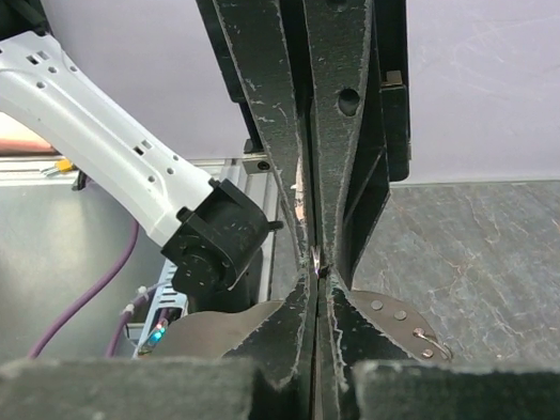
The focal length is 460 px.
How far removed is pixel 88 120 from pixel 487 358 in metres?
0.416

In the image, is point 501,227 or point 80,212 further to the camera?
point 80,212

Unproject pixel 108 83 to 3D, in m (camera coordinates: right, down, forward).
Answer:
(-0.239, -0.177, 0.682)

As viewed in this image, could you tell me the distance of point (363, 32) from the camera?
147 mm

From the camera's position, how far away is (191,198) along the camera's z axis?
0.400m

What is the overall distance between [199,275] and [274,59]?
27.4 centimetres

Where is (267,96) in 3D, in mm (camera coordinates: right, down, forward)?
(-4, -39, 160)

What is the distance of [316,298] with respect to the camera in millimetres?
112

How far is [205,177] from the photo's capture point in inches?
16.44

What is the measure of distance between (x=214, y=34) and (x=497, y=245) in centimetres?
48.8

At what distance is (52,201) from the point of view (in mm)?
687

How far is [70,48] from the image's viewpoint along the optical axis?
65.3 centimetres

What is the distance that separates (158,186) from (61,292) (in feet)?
0.787

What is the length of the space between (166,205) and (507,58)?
0.508 meters

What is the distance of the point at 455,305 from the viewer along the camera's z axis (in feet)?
1.573

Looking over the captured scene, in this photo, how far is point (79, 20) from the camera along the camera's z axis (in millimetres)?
630

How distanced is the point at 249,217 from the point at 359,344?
0.338 m

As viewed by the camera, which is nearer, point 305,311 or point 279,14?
point 305,311

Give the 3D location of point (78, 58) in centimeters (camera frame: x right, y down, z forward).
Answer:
(-27.1, -20.6, 66.1)

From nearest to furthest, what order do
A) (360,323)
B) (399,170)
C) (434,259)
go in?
(360,323)
(399,170)
(434,259)

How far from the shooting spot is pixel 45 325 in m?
0.508

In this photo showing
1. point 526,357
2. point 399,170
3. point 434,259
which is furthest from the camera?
point 434,259
